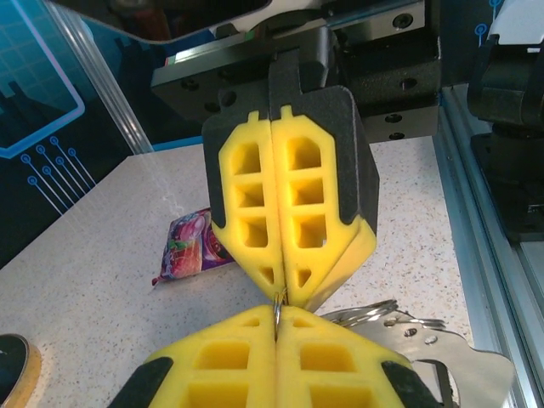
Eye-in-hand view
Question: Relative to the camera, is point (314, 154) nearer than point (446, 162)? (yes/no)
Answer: yes

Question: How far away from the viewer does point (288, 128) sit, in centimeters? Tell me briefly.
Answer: Looks like 10 cm.

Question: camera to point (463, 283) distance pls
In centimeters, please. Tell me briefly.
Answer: About 29 cm.

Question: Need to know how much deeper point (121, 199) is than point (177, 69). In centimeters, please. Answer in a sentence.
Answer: The gap is 53 cm.

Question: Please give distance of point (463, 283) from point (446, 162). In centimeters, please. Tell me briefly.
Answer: Close to 20 cm.

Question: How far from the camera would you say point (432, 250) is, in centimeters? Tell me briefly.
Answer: 33 cm.

